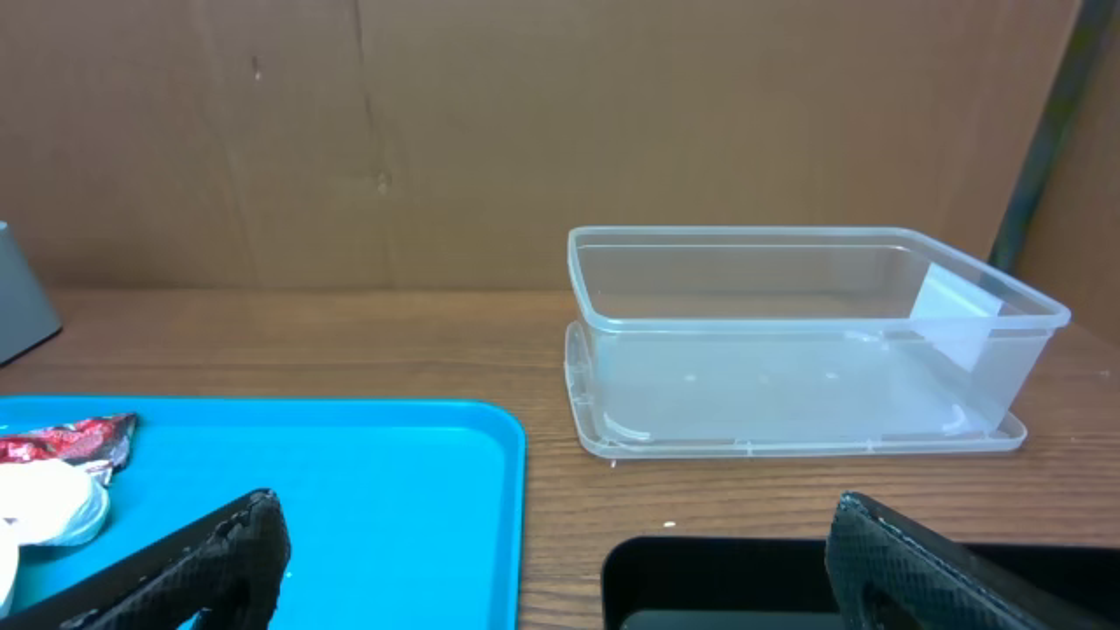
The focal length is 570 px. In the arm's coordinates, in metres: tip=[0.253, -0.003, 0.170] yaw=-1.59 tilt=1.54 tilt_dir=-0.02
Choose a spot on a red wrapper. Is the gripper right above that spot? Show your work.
Red wrapper: pixel (63, 436)
Going straight down, the gripper lands: below the picture
Offset right in the picture ≈ -0.317 m
Offset up in the picture ≈ 0.219 m
Picture right, in the arm's axes = (cos(yaw), sin(yaw)) = (cos(-1.59), sin(-1.59)) = (-0.019, -1.000)
Picture up, in the arm's axes = (-sin(yaw), cos(yaw)) = (1.000, -0.019)
Move = offset right * picture right + offset up * picture up = -0.317 * (-0.019, -1.000) + 0.219 * (1.000, -0.019) = (0.225, 0.313) m
New position = tip + move = (0.253, -0.003) + (0.225, 0.313) = (0.478, 0.310) m
Distance to move = sqrt(0.225^2 + 0.313^2) = 0.385 m
Lined up (within 0.02 m)? 0.385 >= 0.02, so no
